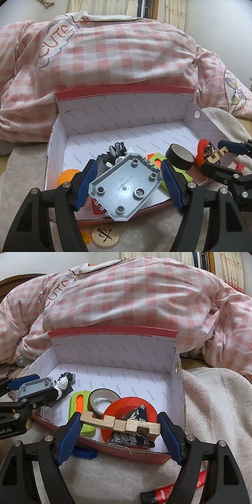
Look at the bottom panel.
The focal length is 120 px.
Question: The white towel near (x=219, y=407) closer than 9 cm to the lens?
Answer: no

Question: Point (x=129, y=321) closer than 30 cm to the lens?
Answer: yes

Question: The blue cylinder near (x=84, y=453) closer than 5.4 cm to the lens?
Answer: no

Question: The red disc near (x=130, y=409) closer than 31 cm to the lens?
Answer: yes

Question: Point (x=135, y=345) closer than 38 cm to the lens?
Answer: yes

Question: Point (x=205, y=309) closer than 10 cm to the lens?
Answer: no

